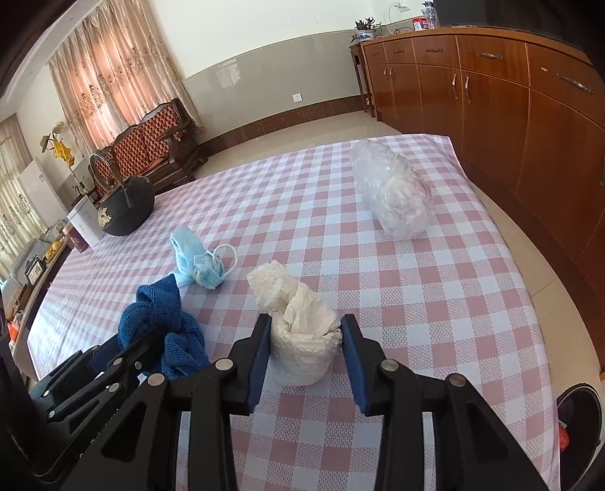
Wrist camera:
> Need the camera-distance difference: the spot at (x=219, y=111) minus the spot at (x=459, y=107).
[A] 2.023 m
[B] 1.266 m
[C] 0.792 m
B
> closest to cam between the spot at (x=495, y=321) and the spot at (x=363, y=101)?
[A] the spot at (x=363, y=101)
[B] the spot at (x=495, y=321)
B
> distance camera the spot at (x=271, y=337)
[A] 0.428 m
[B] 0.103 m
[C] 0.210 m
B
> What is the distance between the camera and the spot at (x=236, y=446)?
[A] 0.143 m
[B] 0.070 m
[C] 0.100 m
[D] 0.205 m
C
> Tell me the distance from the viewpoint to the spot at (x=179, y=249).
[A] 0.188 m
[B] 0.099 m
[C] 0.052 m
A
